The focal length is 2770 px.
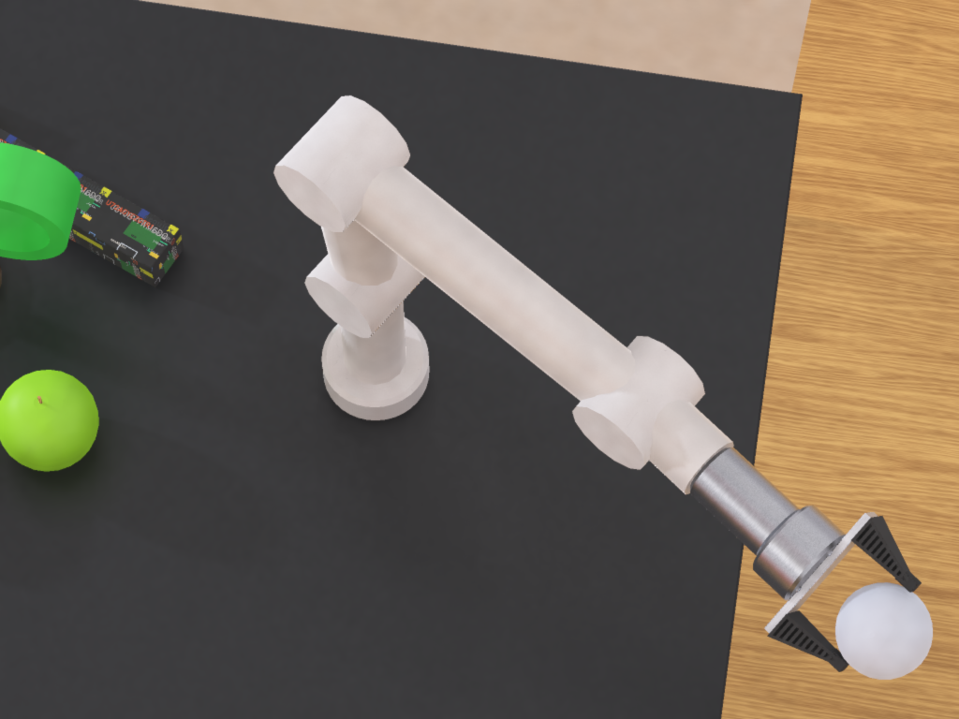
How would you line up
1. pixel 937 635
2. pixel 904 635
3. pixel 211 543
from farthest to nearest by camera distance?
pixel 937 635 → pixel 211 543 → pixel 904 635

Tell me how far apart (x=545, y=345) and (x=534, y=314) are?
0.96 inches

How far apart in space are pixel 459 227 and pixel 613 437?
18.5cm

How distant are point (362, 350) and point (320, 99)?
0.970 ft

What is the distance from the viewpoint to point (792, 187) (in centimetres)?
321.9

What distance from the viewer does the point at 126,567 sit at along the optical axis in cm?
217.2

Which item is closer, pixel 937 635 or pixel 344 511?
pixel 344 511

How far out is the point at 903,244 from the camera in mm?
3190

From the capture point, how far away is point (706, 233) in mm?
2291

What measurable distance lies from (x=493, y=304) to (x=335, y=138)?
16.0 centimetres

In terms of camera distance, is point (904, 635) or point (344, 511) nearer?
point (904, 635)

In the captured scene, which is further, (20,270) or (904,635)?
(20,270)

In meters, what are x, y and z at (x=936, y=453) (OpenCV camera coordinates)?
(0.508, 0.105, 3.085)

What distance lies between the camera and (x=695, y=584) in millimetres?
2167

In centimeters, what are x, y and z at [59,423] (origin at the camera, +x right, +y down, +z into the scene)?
(-32.5, 5.0, 214.7)

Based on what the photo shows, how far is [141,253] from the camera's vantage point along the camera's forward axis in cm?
224.1

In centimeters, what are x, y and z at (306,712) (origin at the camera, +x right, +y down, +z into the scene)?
(-13.2, 27.1, 212.5)

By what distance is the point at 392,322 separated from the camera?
210.6 centimetres

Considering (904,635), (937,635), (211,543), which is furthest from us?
(937,635)

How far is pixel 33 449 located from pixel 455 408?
0.337 meters

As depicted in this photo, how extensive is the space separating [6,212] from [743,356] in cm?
60.1

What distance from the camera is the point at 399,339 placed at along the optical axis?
214.6cm

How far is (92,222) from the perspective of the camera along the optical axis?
2252 millimetres
